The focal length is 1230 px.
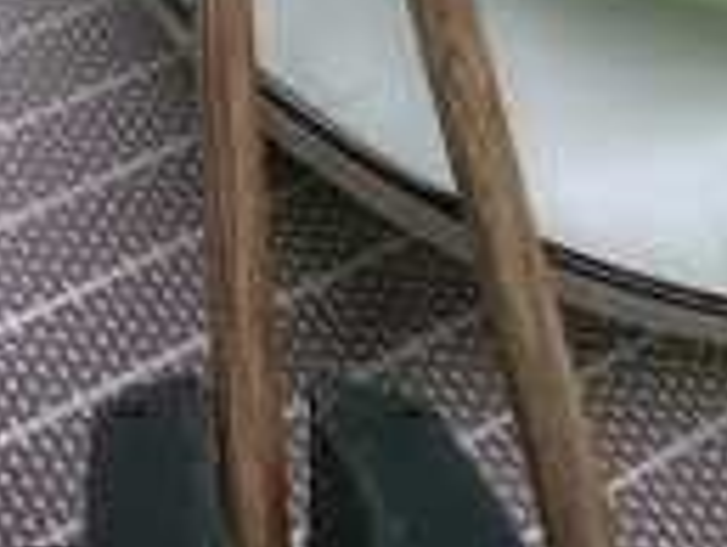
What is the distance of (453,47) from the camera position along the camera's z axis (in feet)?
0.359

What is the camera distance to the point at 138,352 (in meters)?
0.139

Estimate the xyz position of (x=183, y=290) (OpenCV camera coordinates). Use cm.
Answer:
(-2.2, 0.2, 14.5)

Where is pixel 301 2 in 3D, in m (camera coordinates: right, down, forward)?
(-0.009, -0.034, 0.160)

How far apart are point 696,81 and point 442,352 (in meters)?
0.049

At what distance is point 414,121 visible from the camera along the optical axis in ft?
0.493

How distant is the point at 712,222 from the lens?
15.3 centimetres

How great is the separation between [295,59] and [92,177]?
28 mm

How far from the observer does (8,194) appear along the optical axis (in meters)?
0.147

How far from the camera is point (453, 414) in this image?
143 millimetres

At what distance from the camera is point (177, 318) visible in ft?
0.467

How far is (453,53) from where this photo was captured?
10.9 cm

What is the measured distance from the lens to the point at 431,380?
0.144 meters

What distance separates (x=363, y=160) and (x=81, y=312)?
50mm

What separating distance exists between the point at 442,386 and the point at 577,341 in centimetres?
1.8

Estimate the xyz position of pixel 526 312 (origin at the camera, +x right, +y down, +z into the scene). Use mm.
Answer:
(12, 3, 97)
